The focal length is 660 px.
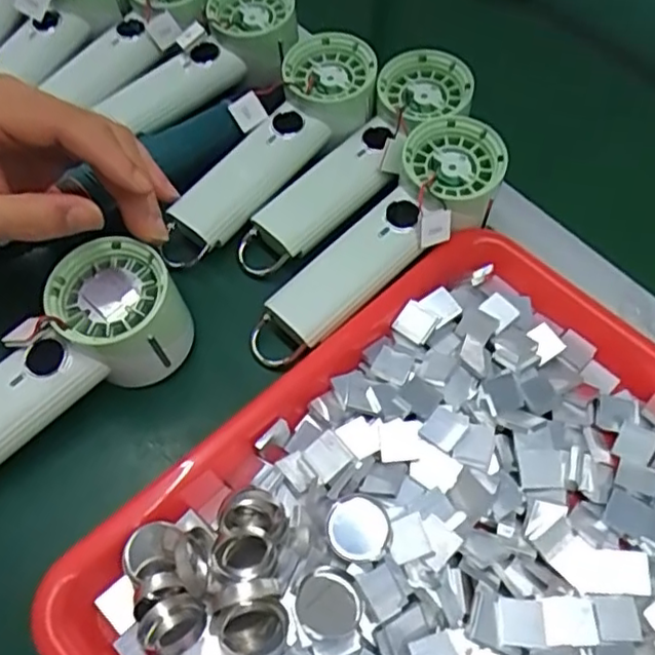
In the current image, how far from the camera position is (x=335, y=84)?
441 mm

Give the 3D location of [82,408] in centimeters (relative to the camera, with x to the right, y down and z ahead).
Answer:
(-13.8, 4.6, 37.2)

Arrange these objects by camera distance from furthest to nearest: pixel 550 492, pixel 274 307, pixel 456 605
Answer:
pixel 274 307
pixel 550 492
pixel 456 605

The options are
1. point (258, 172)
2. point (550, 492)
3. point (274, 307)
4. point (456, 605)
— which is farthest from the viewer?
point (258, 172)

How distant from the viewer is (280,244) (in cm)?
40.9

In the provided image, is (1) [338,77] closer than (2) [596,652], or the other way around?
(2) [596,652]

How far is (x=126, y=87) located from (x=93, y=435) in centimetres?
26.8

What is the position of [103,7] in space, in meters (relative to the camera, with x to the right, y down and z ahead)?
(-0.167, -0.238, 0.490)

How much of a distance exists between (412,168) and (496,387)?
0.465 feet

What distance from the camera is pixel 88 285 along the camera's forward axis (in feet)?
1.117

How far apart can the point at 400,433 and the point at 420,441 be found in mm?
11

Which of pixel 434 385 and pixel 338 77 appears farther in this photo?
pixel 338 77

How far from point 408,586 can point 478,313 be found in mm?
160

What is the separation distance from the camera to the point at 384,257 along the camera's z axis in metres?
0.392

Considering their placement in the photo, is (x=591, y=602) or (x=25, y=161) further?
(x=25, y=161)

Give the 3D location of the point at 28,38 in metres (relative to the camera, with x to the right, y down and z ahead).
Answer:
(-0.216, -0.208, 0.475)

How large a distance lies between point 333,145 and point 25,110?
0.195m

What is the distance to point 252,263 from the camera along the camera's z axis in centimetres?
41.6

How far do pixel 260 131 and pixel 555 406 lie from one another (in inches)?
9.77

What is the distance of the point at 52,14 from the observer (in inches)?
18.70

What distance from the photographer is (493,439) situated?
0.348 meters

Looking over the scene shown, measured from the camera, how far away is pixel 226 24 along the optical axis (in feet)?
1.557

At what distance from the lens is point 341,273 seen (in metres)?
0.386
